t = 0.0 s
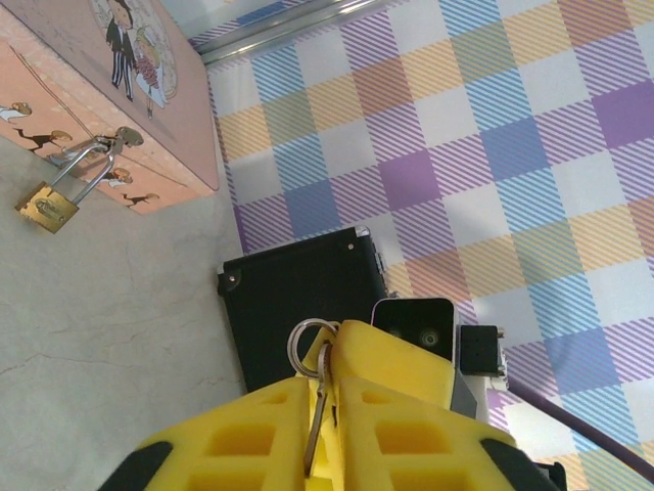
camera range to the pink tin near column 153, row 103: 325 mm
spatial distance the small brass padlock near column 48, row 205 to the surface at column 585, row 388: 731 mm
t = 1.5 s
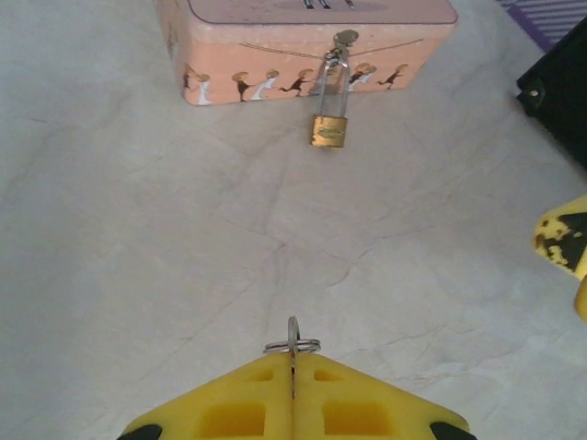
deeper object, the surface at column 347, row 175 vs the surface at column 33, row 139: the surface at column 347, row 175
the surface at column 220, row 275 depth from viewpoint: 302 mm
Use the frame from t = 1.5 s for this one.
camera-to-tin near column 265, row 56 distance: 329 mm
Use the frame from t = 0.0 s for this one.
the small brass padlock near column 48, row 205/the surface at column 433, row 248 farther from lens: the surface at column 433, row 248
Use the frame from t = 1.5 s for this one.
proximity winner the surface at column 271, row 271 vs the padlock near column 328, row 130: the surface at column 271, row 271
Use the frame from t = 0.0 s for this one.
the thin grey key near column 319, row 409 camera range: 99 mm
